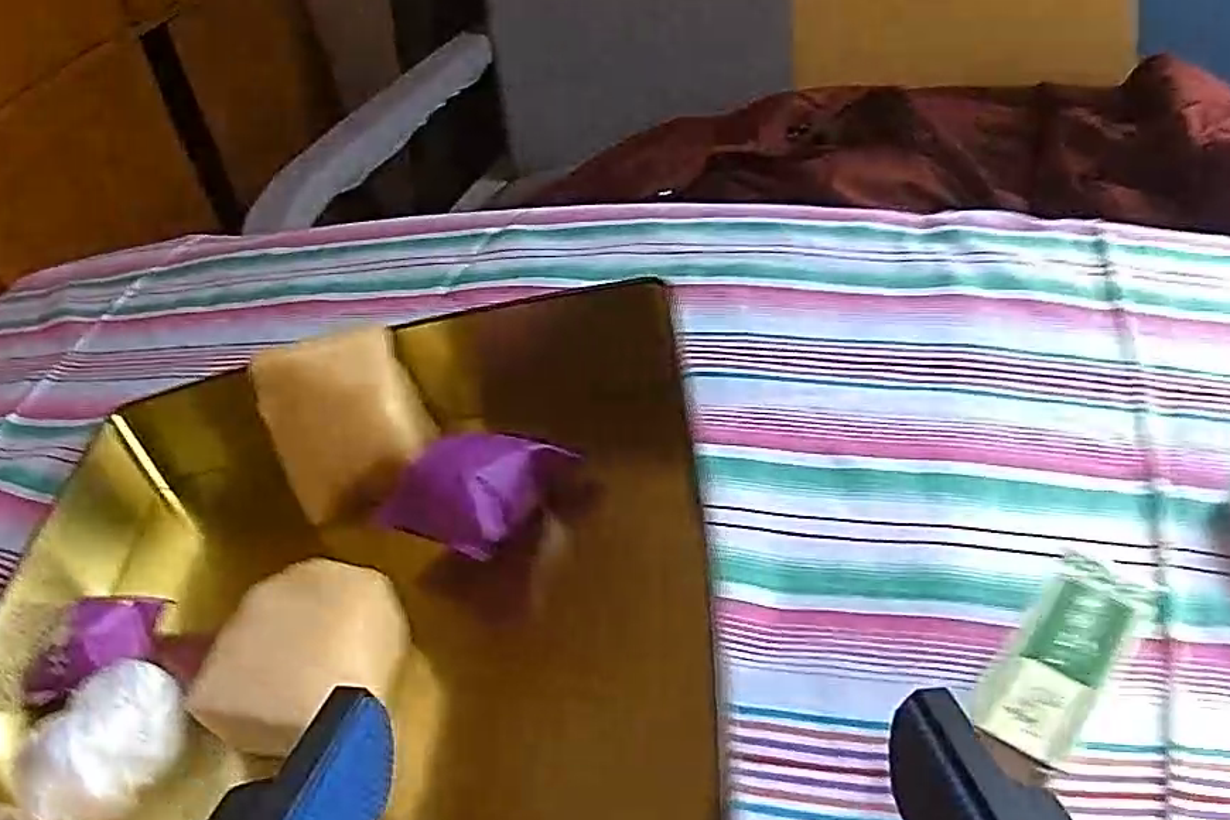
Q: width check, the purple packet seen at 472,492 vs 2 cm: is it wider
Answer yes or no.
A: yes
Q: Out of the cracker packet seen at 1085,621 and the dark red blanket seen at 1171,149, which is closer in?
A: cracker packet
